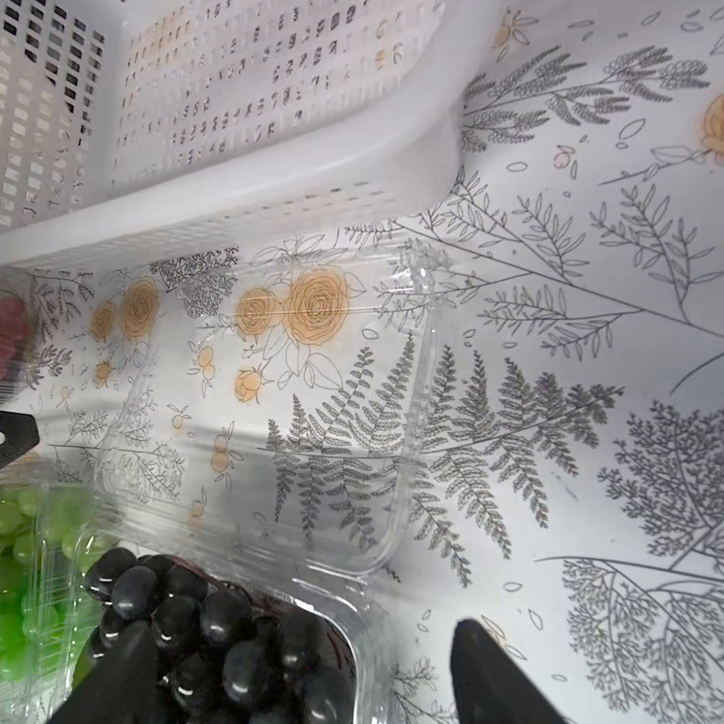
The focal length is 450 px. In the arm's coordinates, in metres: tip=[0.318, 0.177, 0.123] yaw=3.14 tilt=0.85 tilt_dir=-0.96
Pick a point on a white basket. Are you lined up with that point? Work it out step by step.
White basket: pixel (149, 120)
Where the gripper would land if lowered straight down: (447, 569)
Gap right in the image ≈ -0.196 m
Gap up in the image ≈ 0.279 m
Image right, in the arm's axes = (cos(yaw), sin(yaw)) = (cos(3.14), sin(3.14)) = (-1.000, 0.002)
Image up, in the arm's axes = (-sin(yaw), cos(yaw)) = (-0.002, -1.000)
Move = gap right × image right + gap up × image up = -0.196 × (-1.000, 0.002) + 0.279 × (-0.002, -1.000) = (0.195, -0.279) m
Target = tip + move = (0.318, 0.177) + (0.195, -0.279) = (0.513, -0.102) m
Length of the move = √(0.195² + (-0.279)²) = 0.340 m
Lined up (within 0.02 m)? 0.340 ≥ 0.02, so no
